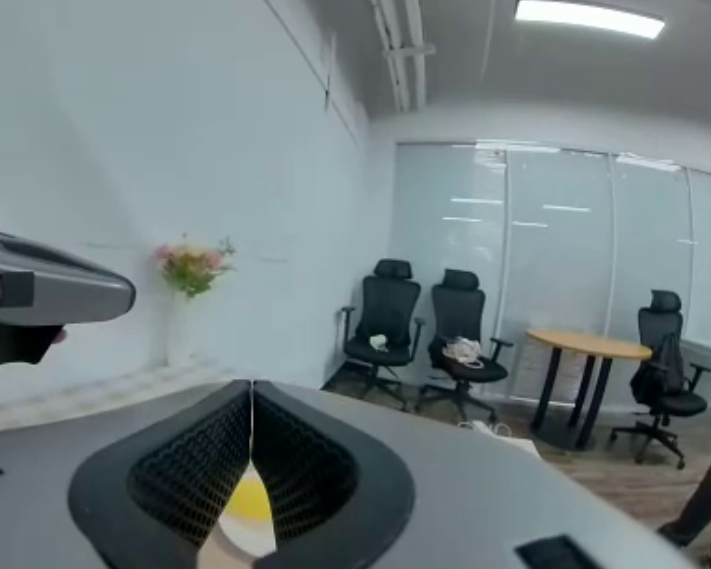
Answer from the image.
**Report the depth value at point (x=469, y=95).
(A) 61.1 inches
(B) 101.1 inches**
B

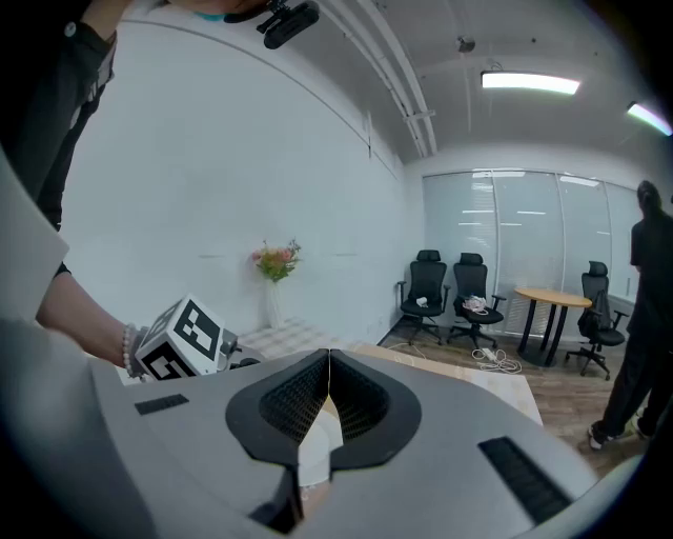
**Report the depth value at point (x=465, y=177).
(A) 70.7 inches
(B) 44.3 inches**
A

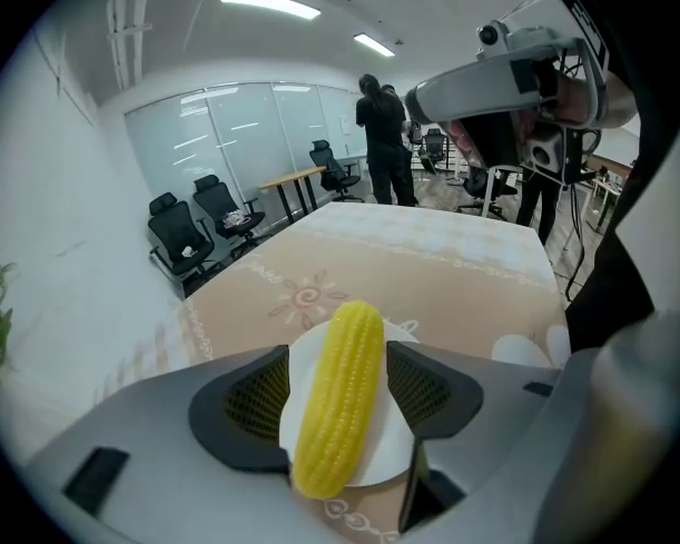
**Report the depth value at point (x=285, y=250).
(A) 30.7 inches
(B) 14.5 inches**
B

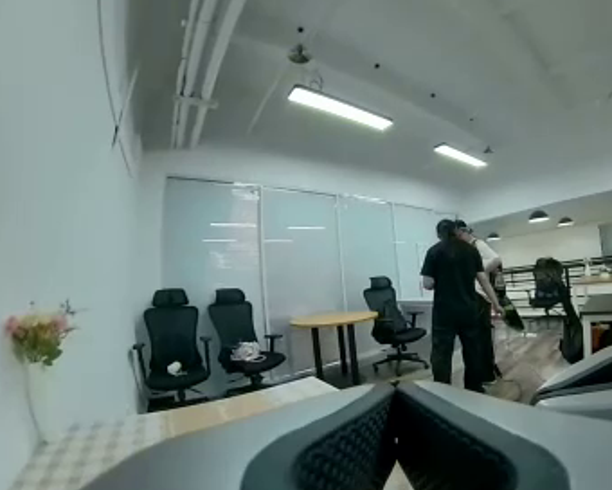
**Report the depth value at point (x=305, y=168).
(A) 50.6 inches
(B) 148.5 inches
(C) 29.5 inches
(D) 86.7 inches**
B

